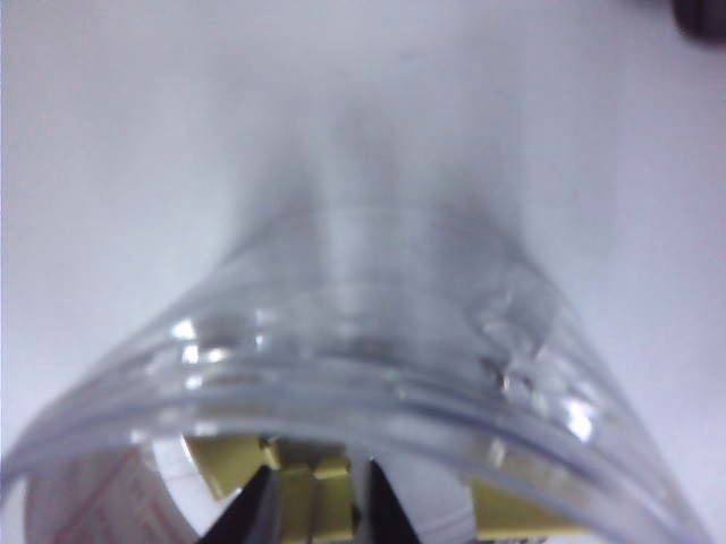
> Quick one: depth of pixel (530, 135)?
Approximately 9.4 cm.
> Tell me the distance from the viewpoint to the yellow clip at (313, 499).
Approximately 11.2 cm.
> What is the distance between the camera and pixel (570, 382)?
Approximately 10.8 cm.
